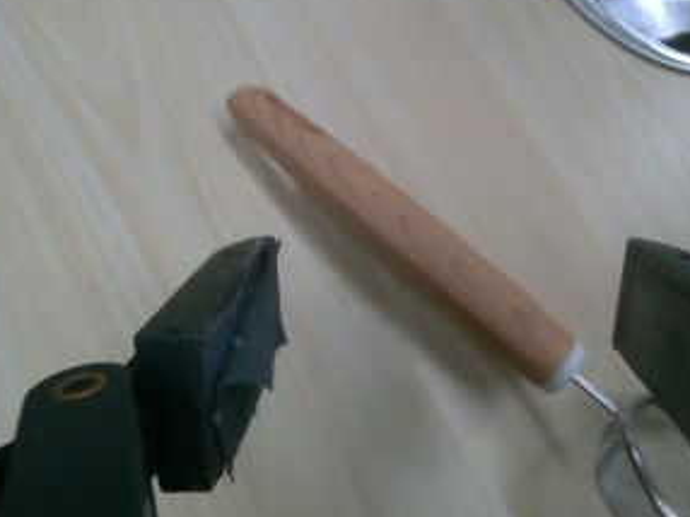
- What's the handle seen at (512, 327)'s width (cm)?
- 1.6 centimeters
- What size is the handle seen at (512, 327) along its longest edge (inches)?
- 4.8 inches
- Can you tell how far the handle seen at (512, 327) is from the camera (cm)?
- 13.6 centimeters
